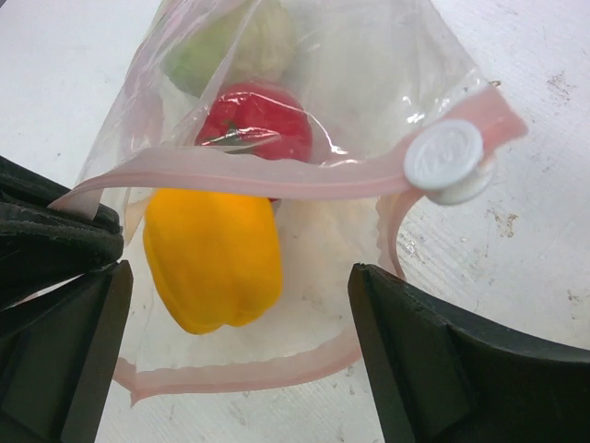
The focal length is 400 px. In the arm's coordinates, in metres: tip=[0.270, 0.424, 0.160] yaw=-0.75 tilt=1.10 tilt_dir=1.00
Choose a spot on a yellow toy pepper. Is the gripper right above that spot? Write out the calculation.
Yellow toy pepper: pixel (211, 244)
Where the gripper would land: (310, 284)
Gap right in the picture ≈ -0.035 m
Gap up in the picture ≈ 0.018 m
Picture right, in the arm's axes = (cos(yaw), sin(yaw)) = (cos(-0.75), sin(-0.75)) = (0.732, -0.682)
Picture up, in the arm's axes = (-sin(yaw), cos(yaw)) = (0.682, 0.732)
Move = gap right · picture right + gap up · picture up = -0.035 · (0.732, -0.682) + 0.018 · (0.682, 0.732) = (-0.013, 0.037) m
New position = tip + move = (0.270, 0.424) + (-0.013, 0.037) = (0.257, 0.461) m
Distance to move = √((-0.013)² + 0.037²) = 0.039 m
Lined up (within 0.02 m)? 0.039 ≥ 0.02, so no
